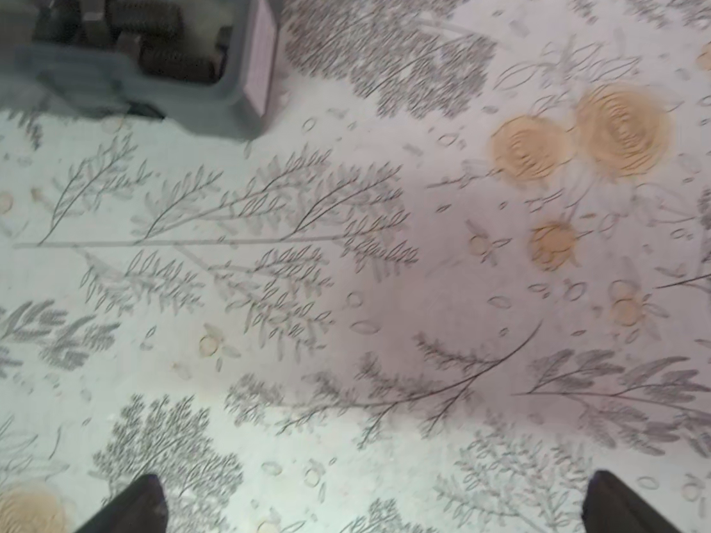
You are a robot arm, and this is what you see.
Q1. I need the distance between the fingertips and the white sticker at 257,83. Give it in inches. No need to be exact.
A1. approx. 5 inches

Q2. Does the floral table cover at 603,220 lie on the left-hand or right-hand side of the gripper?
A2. right

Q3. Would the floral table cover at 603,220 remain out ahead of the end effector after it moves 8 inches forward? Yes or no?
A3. no

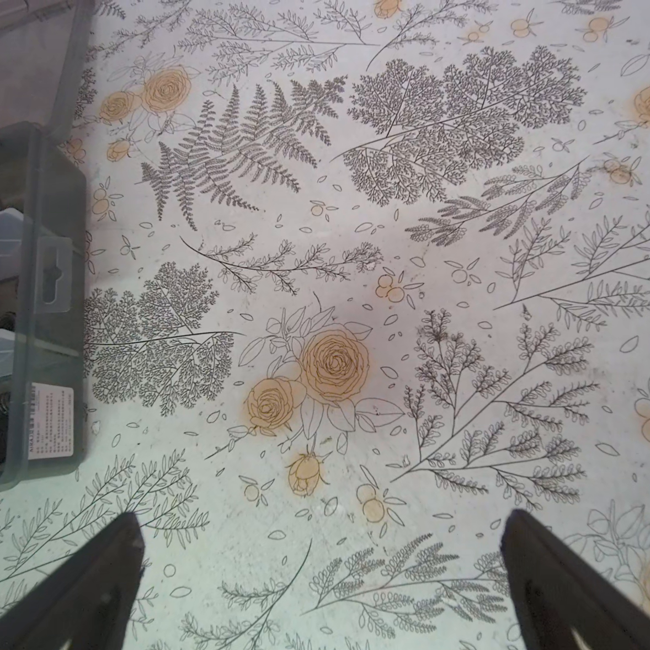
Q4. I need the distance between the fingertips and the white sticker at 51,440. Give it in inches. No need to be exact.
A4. approx. 7 inches

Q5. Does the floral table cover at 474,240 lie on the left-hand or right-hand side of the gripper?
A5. right

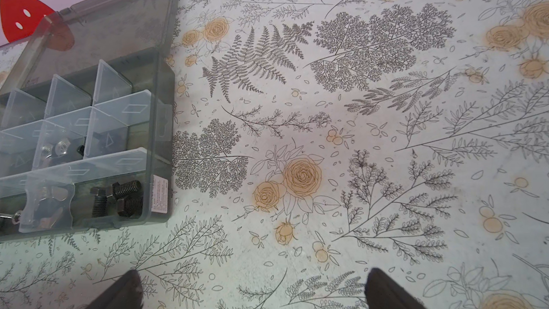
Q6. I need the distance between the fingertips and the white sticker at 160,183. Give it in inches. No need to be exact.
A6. approx. 7 inches

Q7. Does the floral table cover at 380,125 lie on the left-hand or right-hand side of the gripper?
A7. right

